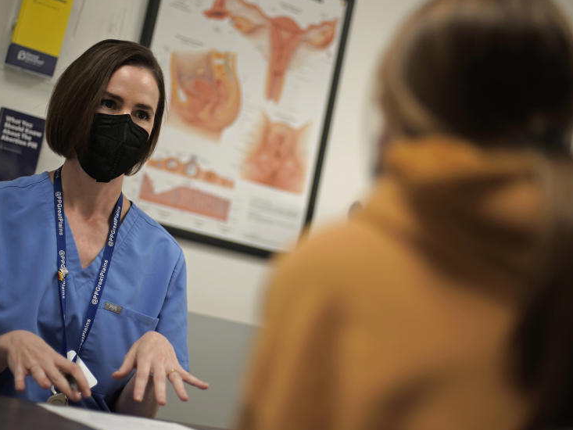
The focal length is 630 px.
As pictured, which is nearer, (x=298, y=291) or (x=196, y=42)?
(x=298, y=291)

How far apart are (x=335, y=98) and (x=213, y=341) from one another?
3.19 ft

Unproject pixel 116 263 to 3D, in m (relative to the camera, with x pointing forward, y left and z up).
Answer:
(1.46, 0.40, -0.11)

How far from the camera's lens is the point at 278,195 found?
2.23 m

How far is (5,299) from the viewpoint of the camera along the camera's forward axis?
129 centimetres

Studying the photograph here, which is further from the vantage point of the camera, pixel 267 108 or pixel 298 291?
pixel 267 108

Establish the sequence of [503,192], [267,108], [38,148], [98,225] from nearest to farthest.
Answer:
[503,192]
[98,225]
[38,148]
[267,108]

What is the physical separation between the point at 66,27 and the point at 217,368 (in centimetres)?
120

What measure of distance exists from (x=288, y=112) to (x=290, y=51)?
219mm

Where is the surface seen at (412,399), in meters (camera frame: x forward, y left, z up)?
(0.47, -0.09, -0.13)

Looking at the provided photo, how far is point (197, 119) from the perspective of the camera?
6.83 feet

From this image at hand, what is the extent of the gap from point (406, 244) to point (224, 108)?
171 centimetres

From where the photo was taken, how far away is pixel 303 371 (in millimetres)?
488

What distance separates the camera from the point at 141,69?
1.53m

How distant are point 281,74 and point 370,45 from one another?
406 mm

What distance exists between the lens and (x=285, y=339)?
502mm

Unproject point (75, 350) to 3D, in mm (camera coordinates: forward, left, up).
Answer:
(1345, 454, -292)

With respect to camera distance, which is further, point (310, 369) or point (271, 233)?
point (271, 233)

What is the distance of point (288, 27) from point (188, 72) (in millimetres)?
417

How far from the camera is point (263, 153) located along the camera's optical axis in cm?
220

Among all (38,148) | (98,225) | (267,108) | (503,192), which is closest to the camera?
(503,192)

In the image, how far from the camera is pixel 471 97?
1.72 ft

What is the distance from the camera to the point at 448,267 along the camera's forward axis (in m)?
0.48
